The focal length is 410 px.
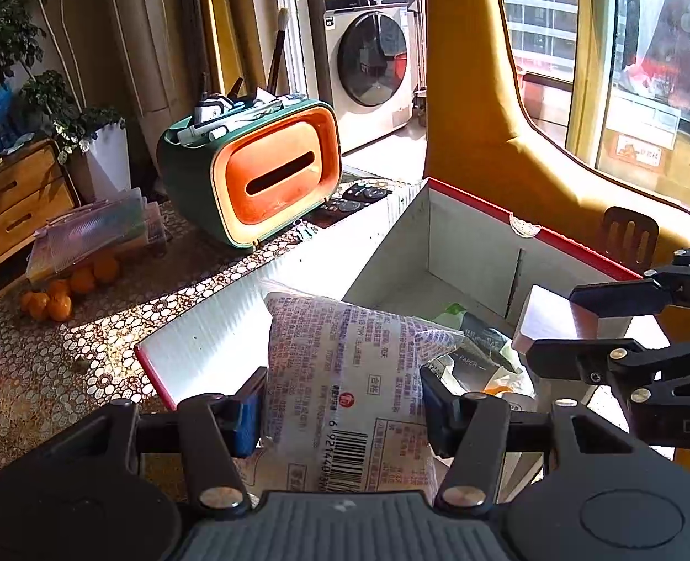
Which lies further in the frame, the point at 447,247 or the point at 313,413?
the point at 447,247

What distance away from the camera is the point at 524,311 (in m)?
0.191

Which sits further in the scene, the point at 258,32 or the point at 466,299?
the point at 258,32

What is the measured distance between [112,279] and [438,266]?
39.4cm

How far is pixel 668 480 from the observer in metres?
0.051

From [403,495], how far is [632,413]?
0.094 metres

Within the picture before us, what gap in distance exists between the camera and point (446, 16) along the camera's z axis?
1.817ft

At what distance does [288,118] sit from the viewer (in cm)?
43.2

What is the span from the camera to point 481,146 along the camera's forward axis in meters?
0.645

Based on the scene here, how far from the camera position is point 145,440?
81 mm

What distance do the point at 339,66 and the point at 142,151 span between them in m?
0.968

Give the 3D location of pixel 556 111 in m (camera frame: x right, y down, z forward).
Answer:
(1.333, -1.060, 2.200)

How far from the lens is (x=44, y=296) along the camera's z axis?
1.372ft

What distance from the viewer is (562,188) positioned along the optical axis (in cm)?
60.2

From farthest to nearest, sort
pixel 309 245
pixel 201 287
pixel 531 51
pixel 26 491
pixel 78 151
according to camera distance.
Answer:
pixel 531 51 → pixel 78 151 → pixel 201 287 → pixel 309 245 → pixel 26 491

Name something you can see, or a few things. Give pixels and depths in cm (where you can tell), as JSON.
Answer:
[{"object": "clear case", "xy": [93, 235]}, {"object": "red-rimmed cardboard box", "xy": [480, 241], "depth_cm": 34.3}, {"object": "printed plastic snack packet", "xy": [348, 384], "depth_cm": 11.7}]

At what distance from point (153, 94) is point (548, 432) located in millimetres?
1772

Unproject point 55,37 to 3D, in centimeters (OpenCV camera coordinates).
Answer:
(-116.3, -97.4, 113.5)
